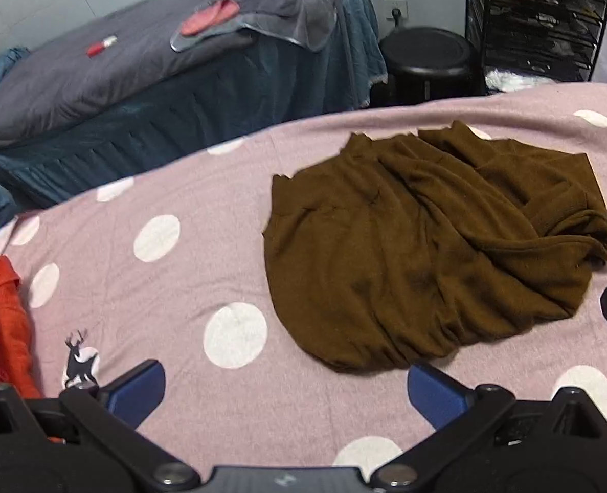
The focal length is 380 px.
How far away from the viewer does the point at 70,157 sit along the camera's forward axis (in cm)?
96.1

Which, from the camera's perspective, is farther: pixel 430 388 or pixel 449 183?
pixel 449 183

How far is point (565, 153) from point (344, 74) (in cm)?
58.8

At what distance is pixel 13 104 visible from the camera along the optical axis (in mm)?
891

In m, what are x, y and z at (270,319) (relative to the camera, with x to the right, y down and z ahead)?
(-0.030, 0.067, 0.348)

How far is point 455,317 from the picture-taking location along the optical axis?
0.28 metres

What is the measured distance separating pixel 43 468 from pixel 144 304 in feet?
1.17

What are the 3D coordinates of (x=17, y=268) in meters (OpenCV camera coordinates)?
(-0.430, 0.024, 0.454)

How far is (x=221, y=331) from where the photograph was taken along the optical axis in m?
0.35

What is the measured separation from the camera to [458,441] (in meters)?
0.07

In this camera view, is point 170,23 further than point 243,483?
Yes

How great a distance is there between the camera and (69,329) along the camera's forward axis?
1.246ft

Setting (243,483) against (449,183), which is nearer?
(243,483)

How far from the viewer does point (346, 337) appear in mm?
301

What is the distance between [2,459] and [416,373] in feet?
0.41

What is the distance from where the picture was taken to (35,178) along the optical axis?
3.348 ft

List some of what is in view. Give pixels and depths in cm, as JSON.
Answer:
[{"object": "crumpled brown knit garment", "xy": [424, 245], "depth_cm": 32.0}, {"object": "pink polka-dot bed cover", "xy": [188, 276], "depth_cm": 39.1}]

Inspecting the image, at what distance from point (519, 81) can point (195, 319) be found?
956 millimetres
